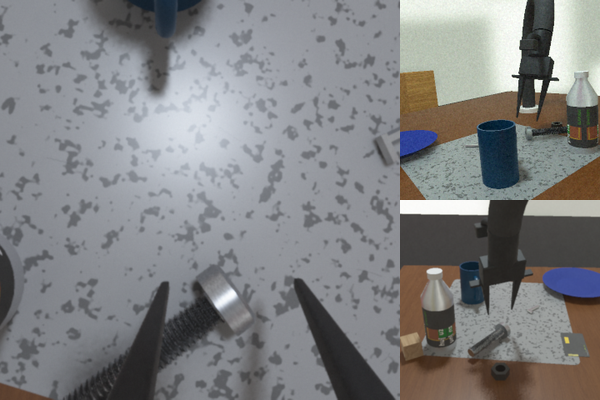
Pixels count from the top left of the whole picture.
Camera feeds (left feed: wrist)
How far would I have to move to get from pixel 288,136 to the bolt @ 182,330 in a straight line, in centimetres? Somewhere around 12.8 centimetres.
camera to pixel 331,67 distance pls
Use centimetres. It's roughly 24.8 centimetres from the lens.
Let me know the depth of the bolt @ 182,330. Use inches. Estimated at 8.1 inches.
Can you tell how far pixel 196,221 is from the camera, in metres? Pixel 196,221 sits about 0.235 metres away.
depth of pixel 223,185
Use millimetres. 238 millimetres, roughly.
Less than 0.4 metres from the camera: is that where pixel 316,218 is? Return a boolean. True
